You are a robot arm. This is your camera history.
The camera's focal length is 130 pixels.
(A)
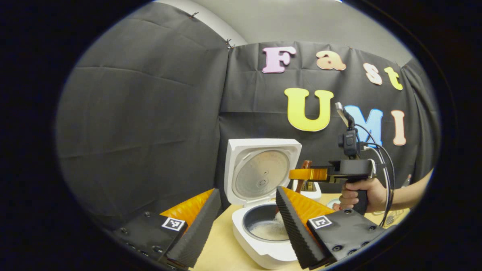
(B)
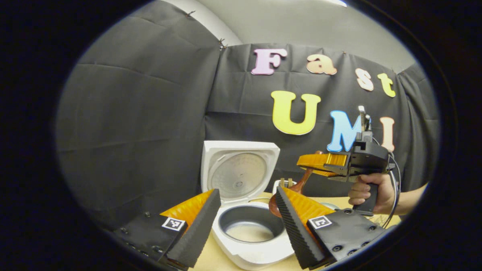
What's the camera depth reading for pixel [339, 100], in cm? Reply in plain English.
The depth is 71.1 centimeters.
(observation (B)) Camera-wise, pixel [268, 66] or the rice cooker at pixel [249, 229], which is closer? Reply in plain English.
The closer one is the rice cooker at pixel [249, 229].
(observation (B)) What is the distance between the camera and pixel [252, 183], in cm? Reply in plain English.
Somewhere near 44.0 centimeters.
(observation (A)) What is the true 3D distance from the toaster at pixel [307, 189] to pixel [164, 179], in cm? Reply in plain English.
It comes to 78.3 centimeters.
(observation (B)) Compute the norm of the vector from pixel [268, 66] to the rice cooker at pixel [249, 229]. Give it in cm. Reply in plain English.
Roughly 120.6 centimeters.
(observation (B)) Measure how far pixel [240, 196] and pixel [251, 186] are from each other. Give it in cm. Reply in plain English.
Roughly 6.3 centimeters.
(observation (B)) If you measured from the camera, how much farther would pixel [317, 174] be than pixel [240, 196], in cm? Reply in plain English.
31.5 centimeters, approximately.
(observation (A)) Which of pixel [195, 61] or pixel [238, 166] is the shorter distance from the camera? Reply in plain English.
Pixel [238, 166], it seems.
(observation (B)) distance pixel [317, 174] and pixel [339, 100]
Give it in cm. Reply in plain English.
63.6 centimeters
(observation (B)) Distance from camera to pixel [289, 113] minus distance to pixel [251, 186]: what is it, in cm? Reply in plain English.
40.6 centimeters.
